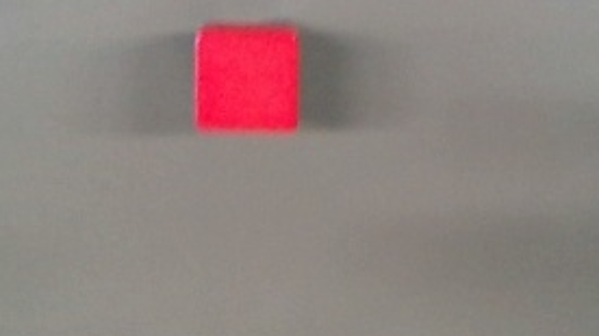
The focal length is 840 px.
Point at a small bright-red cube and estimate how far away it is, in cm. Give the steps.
Pixel: (244, 63)
Endpoints: (247, 27), (247, 131)
Size in the image = 131 − 27 = 104 px
True size ≈ 5.5 cm
Depth = focal length × true size / size in the image = 840 × 5.5 / 104 = 44.4 cm
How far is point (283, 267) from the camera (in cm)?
52.3
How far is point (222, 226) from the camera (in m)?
0.519
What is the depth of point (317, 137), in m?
0.510
